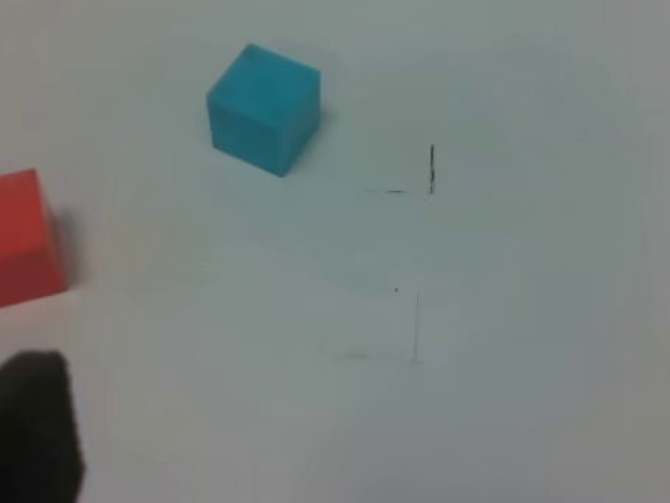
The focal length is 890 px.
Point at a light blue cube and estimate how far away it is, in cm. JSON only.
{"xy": [264, 108], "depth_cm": 41.6}
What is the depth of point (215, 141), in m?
0.443
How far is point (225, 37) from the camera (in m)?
0.499
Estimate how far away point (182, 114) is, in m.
0.462
